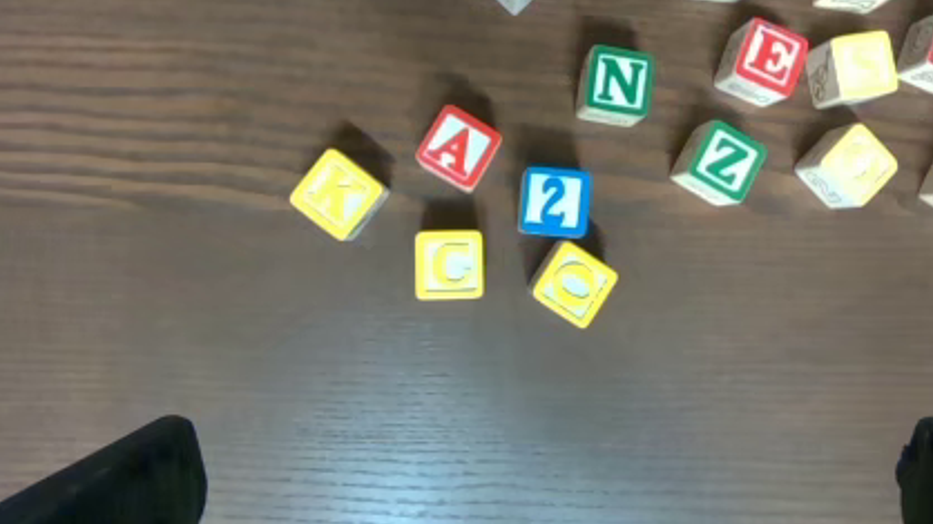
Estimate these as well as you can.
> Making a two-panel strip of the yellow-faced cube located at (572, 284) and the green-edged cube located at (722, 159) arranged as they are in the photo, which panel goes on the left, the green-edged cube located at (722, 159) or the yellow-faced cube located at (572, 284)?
The yellow-faced cube
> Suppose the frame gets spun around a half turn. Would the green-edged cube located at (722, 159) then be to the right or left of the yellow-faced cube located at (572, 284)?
Left
